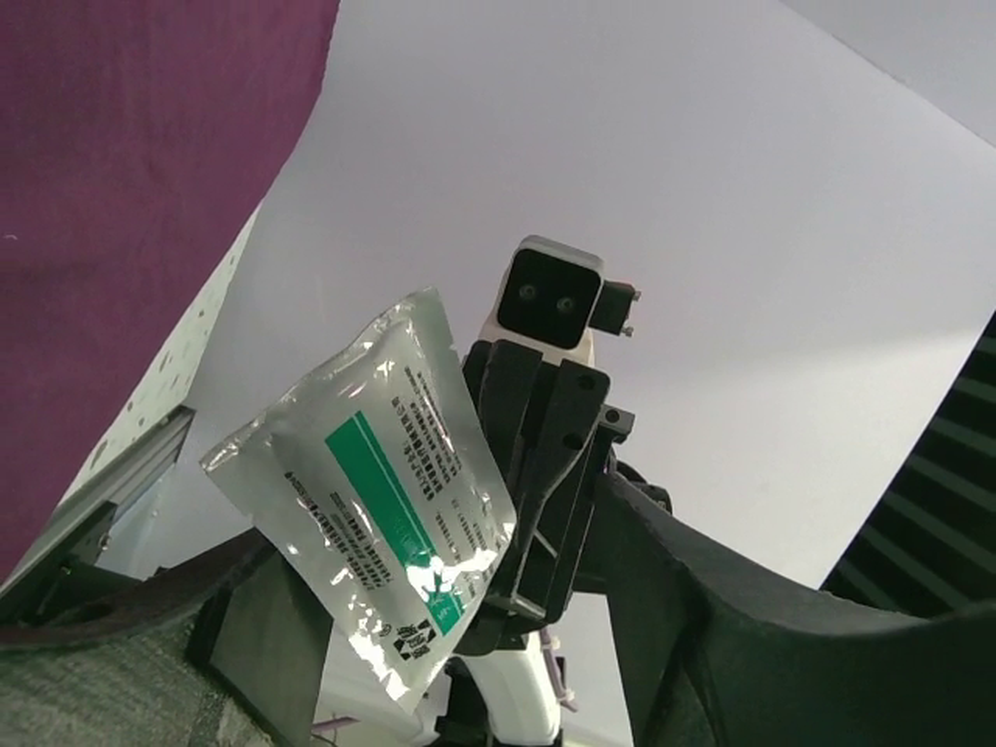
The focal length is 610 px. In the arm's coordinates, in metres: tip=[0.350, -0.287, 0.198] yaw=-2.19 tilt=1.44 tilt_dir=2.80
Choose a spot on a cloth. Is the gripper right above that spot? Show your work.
Cloth: pixel (153, 115)
Spot straight below the gripper: left of the image
Gap right in the image ≈ -0.031 m (measured parallel to the ground, though from here the point appears right of the landing spot)
Gap up in the image ≈ -0.239 m
Image right, in the arm's axes = (cos(yaw), sin(yaw)) = (cos(-2.19), sin(-2.19)) = (-0.580, -0.814)
Image up, in the arm's axes = (-sin(yaw), cos(yaw)) = (0.814, -0.580)
Move = gap right · image right + gap up · image up = -0.031 · (-0.580, -0.814) + (-0.239) · (0.814, -0.580) = (-0.177, 0.164) m
Target = tip + move = (0.350, -0.287) + (-0.177, 0.164) = (0.173, -0.123) m
Distance to move = √((-0.177)² + 0.164²) = 0.241 m
Lined up (within 0.02 m)? 0.241 ≥ 0.02, so no
